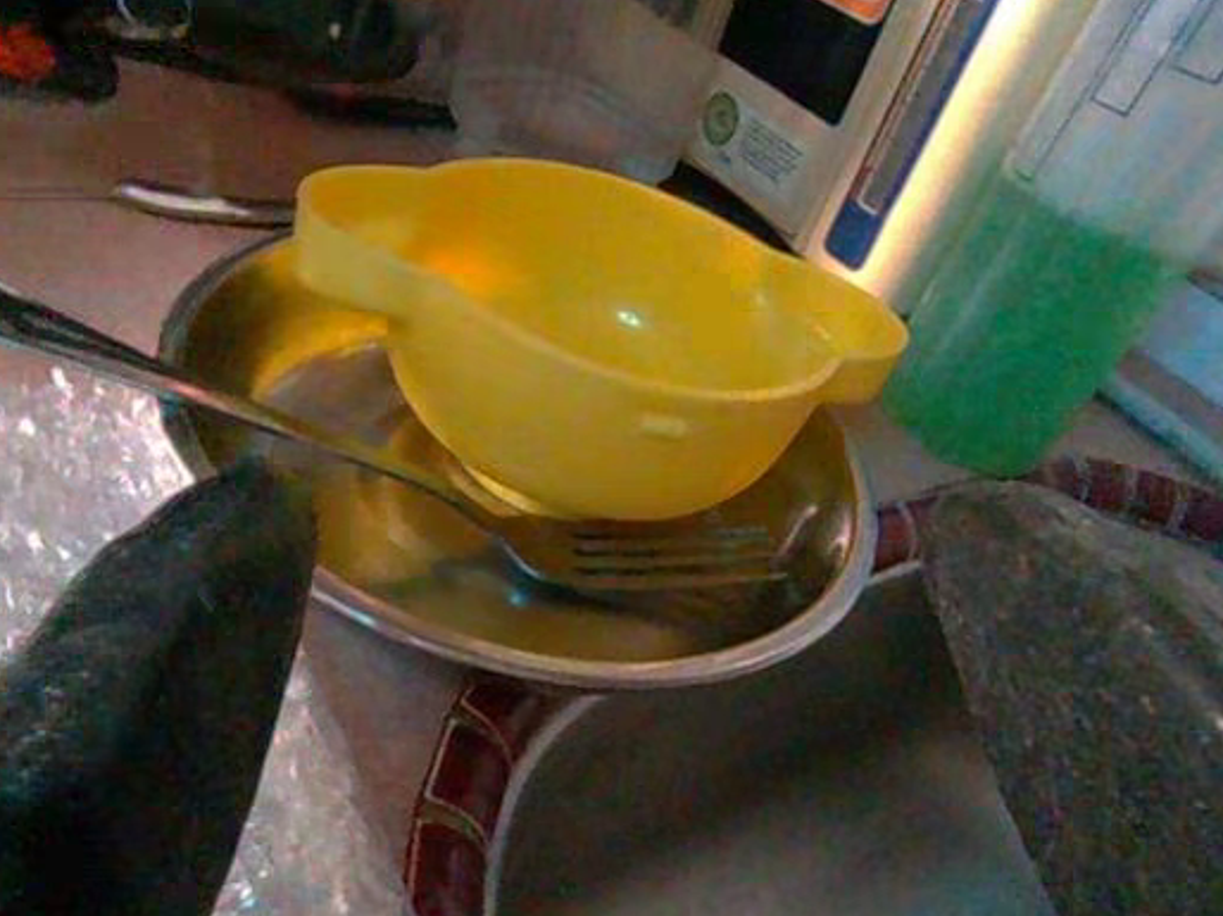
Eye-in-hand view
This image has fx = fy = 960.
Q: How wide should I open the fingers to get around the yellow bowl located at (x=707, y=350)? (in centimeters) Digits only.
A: 11.4
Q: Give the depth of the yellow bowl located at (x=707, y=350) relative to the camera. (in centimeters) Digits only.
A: 25.8
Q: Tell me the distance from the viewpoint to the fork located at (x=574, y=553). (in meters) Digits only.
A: 0.217
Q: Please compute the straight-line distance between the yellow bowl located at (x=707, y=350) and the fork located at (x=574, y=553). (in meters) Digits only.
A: 0.074
